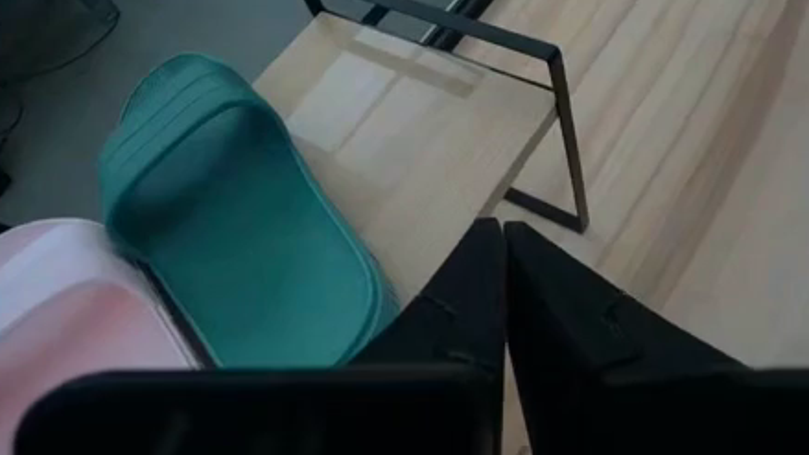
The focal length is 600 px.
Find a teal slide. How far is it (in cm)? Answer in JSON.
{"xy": [220, 214], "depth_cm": 30.8}
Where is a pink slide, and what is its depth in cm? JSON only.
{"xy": [52, 310], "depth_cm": 26.8}
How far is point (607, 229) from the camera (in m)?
0.42
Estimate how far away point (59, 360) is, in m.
0.27
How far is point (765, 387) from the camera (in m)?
0.03
